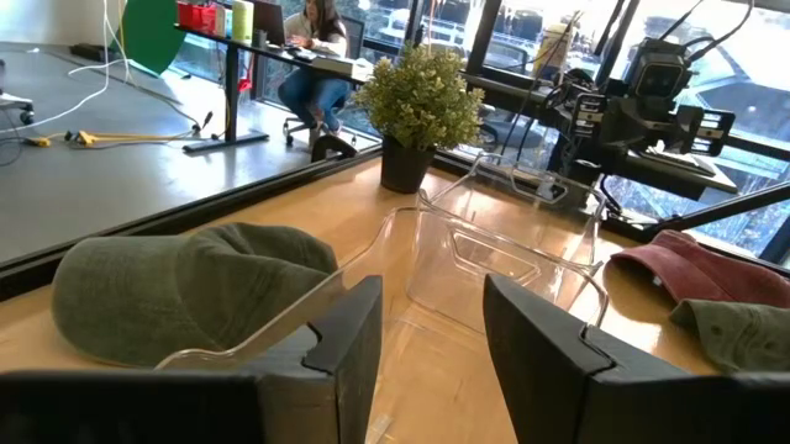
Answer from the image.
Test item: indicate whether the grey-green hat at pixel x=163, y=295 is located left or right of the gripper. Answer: Left.
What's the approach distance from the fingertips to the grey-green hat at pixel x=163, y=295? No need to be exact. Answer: 6 inches.
